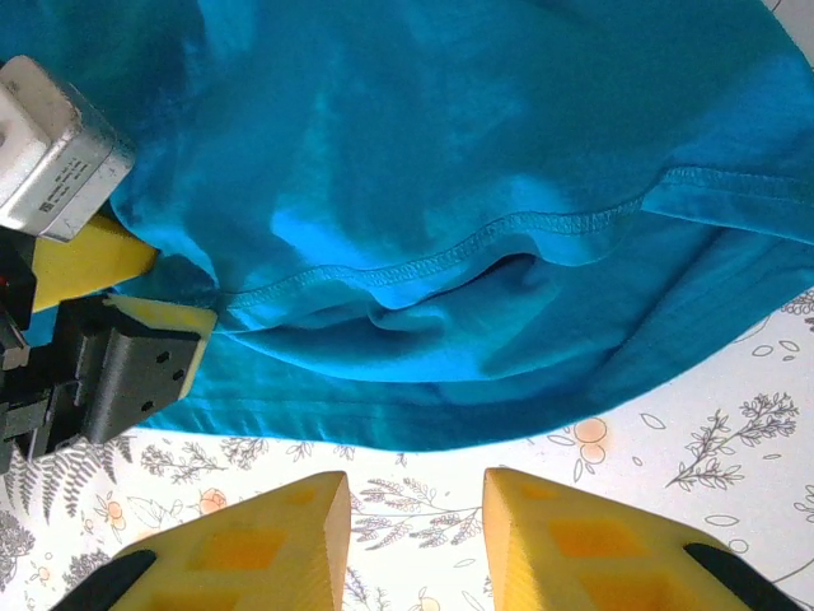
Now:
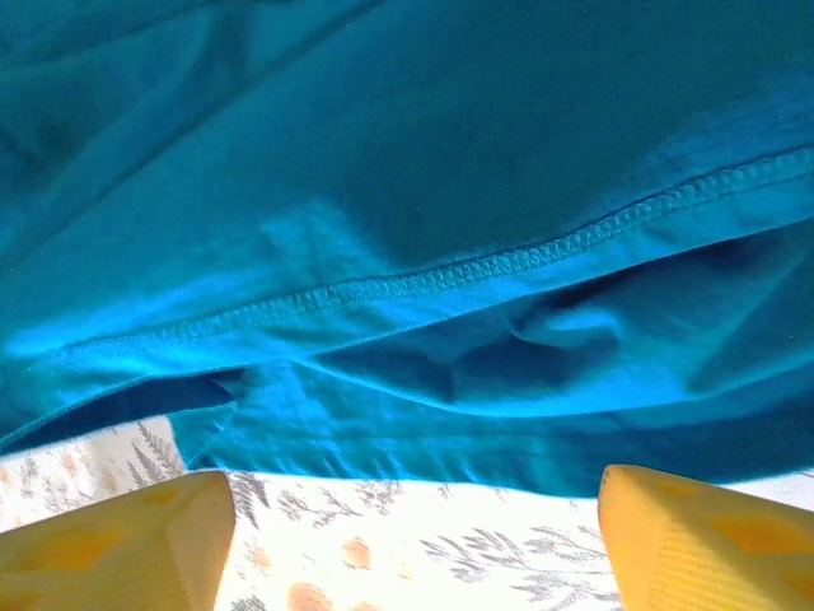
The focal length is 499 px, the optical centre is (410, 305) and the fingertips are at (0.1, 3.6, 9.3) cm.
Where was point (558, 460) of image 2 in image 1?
[392, 422]
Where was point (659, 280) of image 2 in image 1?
[475, 291]
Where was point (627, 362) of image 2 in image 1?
[446, 346]
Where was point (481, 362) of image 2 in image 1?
[338, 334]
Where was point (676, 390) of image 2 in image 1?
[474, 370]
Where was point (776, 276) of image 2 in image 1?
[545, 301]
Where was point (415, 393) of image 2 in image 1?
[288, 356]
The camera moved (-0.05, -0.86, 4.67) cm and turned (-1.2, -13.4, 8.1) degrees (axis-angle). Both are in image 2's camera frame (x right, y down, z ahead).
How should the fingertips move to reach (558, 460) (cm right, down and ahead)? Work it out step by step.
Match in image 1: (392, 422)
Lens distortion: small
Without the rotation = (392, 422) rotated by (1.2, 13.4, -8.1) degrees = (526, 407)
Shift in y = 407 - 460 = -53 px
Pixels from centre = 407 - 305 = 102 px
Depth = (focal length * move down - pixels from centre * move ahead) / shift = (499 * (-0.86) - 102 * 4.67) / (-53) = (-429.14 - 476.34) / (-53) = -905.48 / (-53) = 17.1 cm
Right of the camera = (x - centre x) * depth / focal length = (558 - 410) * 17.1 / 499 = 5.1 cm
Down from the camera = (y - centre y) * depth / focal length = (460 - 305) * 17.1 / 499 = 5.3 cm
From the fingertips = (right, down, depth) - fingertips = (5.1, 5.3, 17.1) - (0.1, 3.6, 9.3) = (5.0, 1.7, 7.8) cm
Between the fingers? no
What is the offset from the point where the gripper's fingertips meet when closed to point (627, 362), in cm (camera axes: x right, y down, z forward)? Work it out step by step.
Match in image 1: (446, 346)
Lens distortion: small
Without the rotation = (446, 346) rotated by (1.2, 13.4, -8.1) degrees = (572, 323)
Shift in x = 572 - 627 = -55 px
Pixels from centre = 572 - 410 = 162 px
Depth = (focal length * move right - pixels from centre * move ahead) / shift = (499 * (-0.05) - 162 * 4.67) / (-55) = (-24.95 - 756.54) / (-55) = -781.49 / (-55) = 14.2 cm
Right of the camera = (x - centre x) * depth / focal length = (627 - 410) * 14.2 / 499 = 6.2 cm
Down from the camera = (y - centre y) * depth / focal length = (362 - 305) * 14.2 / 499 = 1.6 cm
From the fingertips = (right, down, depth) - fingertips = (6.2, 1.6, 14.2) - (0.1, 3.6, 9.3) = (6.1, -2.0, 4.9) cm
Between the fingers? no
